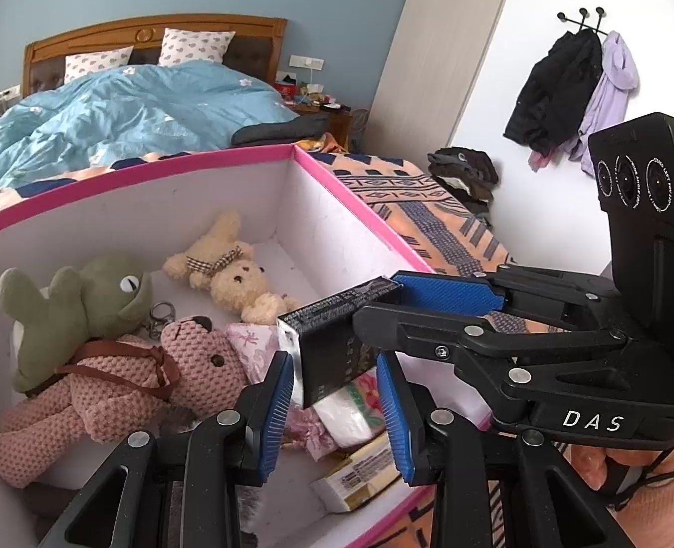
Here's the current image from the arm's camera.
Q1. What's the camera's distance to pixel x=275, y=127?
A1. Approximately 70.9 cm.

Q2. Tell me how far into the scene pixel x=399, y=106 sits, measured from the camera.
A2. Approximately 194.8 cm.

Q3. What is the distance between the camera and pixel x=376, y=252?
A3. Approximately 19.8 cm.

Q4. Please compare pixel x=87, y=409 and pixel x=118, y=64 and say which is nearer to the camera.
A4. Pixel x=87, y=409.

